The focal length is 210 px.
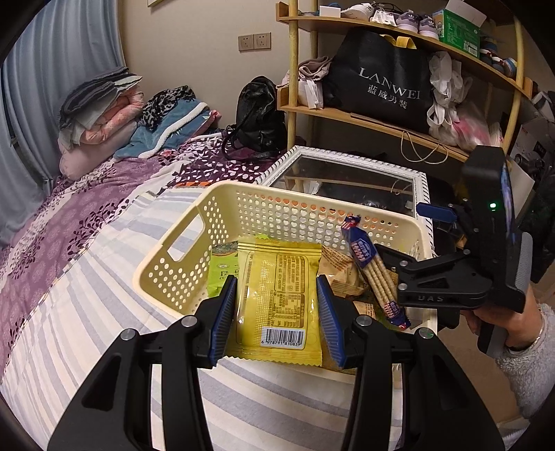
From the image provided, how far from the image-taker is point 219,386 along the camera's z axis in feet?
0.620

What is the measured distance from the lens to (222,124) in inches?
43.09

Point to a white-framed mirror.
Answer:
(347,162)

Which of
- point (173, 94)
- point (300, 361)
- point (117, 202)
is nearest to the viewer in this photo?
point (300, 361)

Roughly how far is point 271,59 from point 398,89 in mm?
624

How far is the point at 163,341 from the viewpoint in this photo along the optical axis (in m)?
0.063

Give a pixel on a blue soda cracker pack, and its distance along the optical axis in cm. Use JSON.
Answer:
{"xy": [371, 267], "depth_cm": 17.4}

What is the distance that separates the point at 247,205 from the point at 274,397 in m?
0.254

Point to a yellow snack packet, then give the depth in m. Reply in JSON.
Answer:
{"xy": [277, 277], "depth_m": 0.117}

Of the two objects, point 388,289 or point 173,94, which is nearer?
point 388,289

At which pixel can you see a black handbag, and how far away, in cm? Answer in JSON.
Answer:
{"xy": [256, 115], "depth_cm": 72.3}

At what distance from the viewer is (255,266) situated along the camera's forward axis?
122 millimetres

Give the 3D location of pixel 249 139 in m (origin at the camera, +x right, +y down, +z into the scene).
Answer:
(-0.104, -0.354, 0.806)

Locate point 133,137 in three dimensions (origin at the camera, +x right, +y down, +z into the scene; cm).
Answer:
(-83.3, -53.2, 97.1)

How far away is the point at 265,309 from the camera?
0.107 meters

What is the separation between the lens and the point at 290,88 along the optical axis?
560 mm

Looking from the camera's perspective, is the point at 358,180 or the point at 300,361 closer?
the point at 300,361

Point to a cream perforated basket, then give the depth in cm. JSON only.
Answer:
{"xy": [242, 194], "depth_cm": 29.4}

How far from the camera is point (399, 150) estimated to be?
0.753 metres

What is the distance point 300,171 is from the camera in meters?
0.547

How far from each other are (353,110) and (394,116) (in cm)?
13.3

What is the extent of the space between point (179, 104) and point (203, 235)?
1073mm

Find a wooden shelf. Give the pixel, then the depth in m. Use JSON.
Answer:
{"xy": [347, 119], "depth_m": 0.541}
